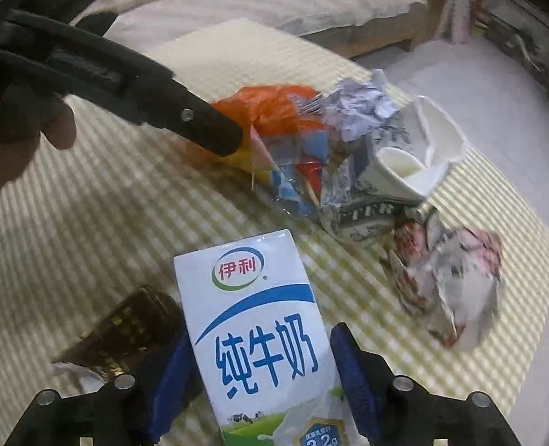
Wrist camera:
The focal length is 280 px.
**Estimate how far from the lens the milk carton at [267, 362] is.**
about 0.100 m

**Find the distance between the brown wrapper at [129, 330] and the camera.**
about 0.105 m

**camera to the surface at [371, 345] distance pls**
about 0.132 m

**In terms of distance from the camera, does the surface at [455, 206] exceed the surface at [298, 322]?**
yes

**Can you measure the milk carton at [267, 362] to the brown wrapper at [129, 330]?**
about 0.062 m

**does the surface at [183, 427] sit further than 0.18 m away from the lens**
no

